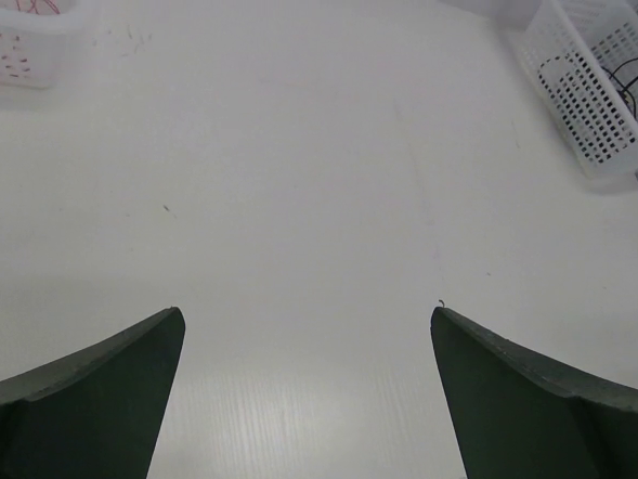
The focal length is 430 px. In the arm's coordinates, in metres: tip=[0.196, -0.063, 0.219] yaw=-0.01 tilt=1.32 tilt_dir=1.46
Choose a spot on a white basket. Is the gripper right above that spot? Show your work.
White basket: pixel (15, 46)
Where the gripper would land: (206, 391)
Error right in the picture ≈ -0.172 m
Error up in the picture ≈ 0.227 m
Picture right, in the arm's axes = (cos(yaw), sin(yaw)) = (cos(-0.01), sin(-0.01)) = (1.000, -0.010)
Picture up, in the arm's axes = (-sin(yaw), cos(yaw)) = (0.010, 1.000)
Move = error right * picture right + error up * picture up = -0.172 * (1.000, -0.010) + 0.227 * (0.010, 1.000) = (-0.170, 0.229) m
Goal = tip + move = (0.196, -0.063) + (-0.170, 0.229) = (0.026, 0.166) m
Distance to move = sqrt((-0.170)^2 + 0.229^2) = 0.285 m
Lined up (within 0.02 m)? 0.285 >= 0.02, so no
